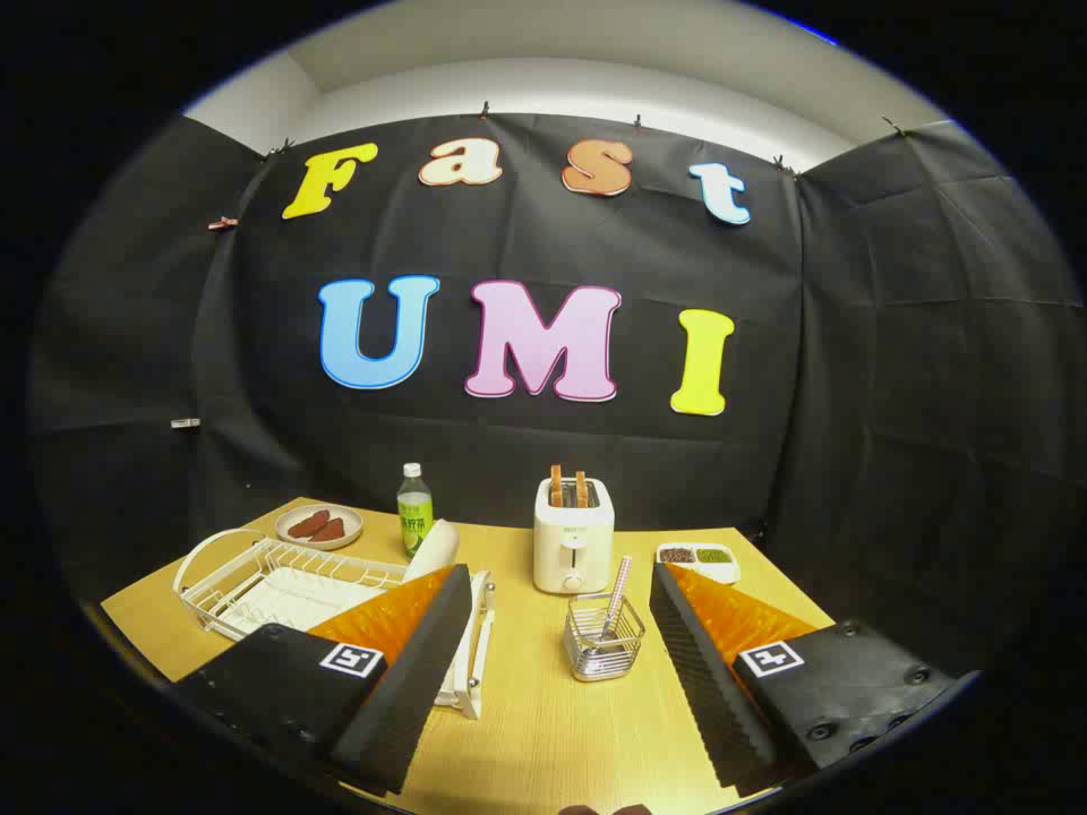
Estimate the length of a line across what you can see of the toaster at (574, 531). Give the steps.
True size ~ 11.7 cm
Edges: (534, 529), (614, 533)
Apparent size = sqrt((614 - 534)**2 + (533 - 529)**2) = 80 px
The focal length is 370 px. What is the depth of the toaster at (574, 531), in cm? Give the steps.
Depth = focal length * true size / apparent size = 370 * 11.7 / 80 = 54.1 cm
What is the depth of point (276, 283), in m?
0.702
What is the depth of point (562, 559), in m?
0.511
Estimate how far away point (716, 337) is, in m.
0.906
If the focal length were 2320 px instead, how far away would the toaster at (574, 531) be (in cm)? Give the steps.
Depth = focal length * true size / apparent size = 2320 * 11.7 / 80 = 339.3 cm
